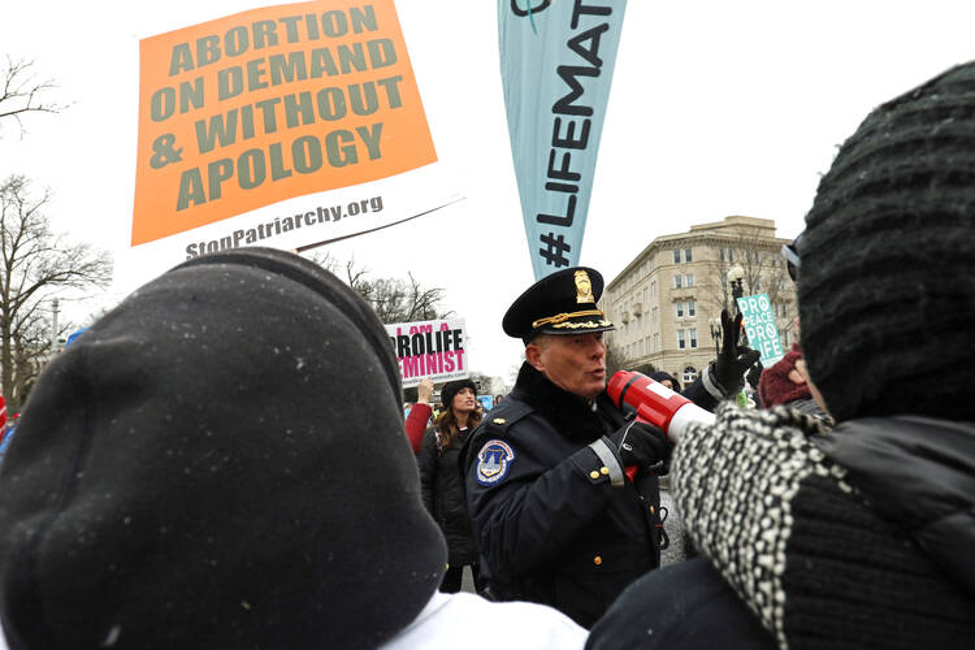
camera to the black glove located at (732, 358) longer than camera to pixel (98, 359)? yes
camera to pixel (271, 542) longer than camera to pixel (320, 173)? no
camera to pixel (937, 551) longer than camera to the police cap? no
Estimate the distance that separates the black glove located at (732, 358) and the police cap located at (558, 306). Measure in m. No need to be exact. Leave out the unit. 0.5
